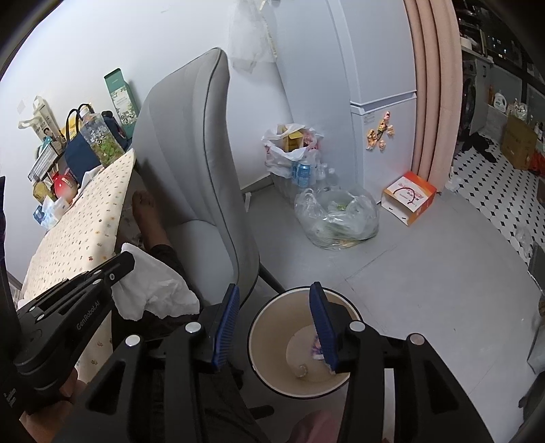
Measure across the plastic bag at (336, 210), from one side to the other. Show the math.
Real span ≈ 27.8 cm
Edges: (335, 188), (338, 249)
Span in the image = √((338 − 335)² + (249 − 188)²) = 61 px
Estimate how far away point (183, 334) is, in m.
0.070
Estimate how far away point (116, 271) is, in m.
0.134
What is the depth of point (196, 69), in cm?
28.9
